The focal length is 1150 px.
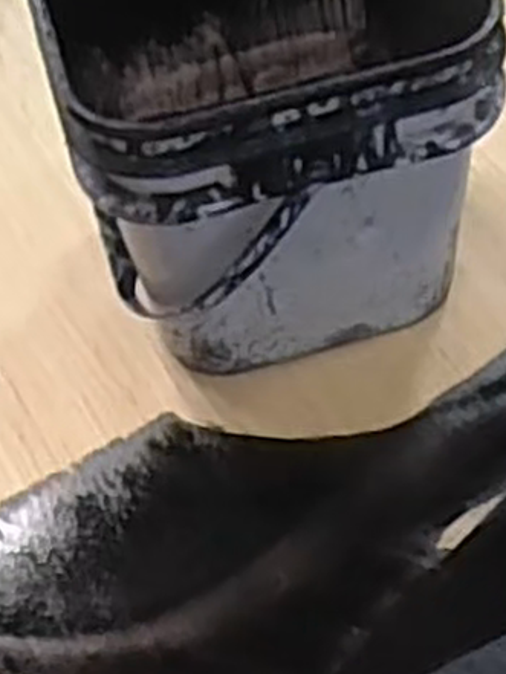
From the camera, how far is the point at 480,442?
0.617 metres

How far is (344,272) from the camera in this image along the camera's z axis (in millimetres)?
615

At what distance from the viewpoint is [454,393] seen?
2.089 ft

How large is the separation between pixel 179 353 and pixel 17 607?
0.164m

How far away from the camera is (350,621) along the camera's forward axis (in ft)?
1.862

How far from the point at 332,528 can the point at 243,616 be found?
6.7 centimetres

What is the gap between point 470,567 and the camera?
1.889ft

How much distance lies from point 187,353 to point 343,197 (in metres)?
0.138

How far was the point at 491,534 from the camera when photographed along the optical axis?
58.5 cm

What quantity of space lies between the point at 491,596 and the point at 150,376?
9.04 inches

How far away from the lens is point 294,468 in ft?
2.042

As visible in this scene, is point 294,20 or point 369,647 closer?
point 369,647

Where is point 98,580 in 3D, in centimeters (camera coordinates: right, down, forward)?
(-8.0, 12.6, 59.5)

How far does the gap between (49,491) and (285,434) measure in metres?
0.131

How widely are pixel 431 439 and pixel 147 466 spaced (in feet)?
0.511

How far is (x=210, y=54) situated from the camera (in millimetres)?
707

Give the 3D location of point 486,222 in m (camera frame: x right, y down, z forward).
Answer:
(0.142, -0.069, 0.701)

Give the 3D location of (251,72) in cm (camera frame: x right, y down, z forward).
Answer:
(0.0, -15.8, 72.1)

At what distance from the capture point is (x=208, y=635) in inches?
22.55
